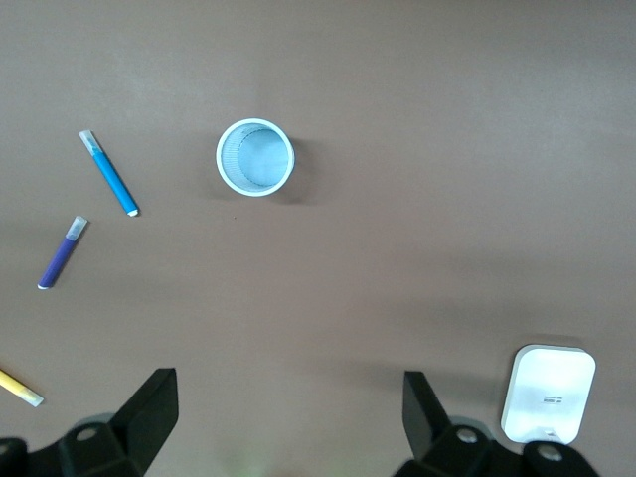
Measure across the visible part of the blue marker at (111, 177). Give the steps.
True size ≈ 13.6 cm
Edges: (83, 131), (135, 215)
Size in pixels = √((135 − 83)² + (215 − 131)²) = 99 px
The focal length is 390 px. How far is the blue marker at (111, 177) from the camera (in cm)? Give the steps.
Distance from the camera = focal length × true size / size in pixels = 390 × 13.6 / 99 = 53.6 cm
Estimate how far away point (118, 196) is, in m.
0.55
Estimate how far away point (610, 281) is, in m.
0.57
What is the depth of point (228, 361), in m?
0.61
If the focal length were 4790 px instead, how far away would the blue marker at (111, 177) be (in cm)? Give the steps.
Distance from the camera = focal length × true size / size in pixels = 4790 × 13.6 / 99 = 658.0 cm
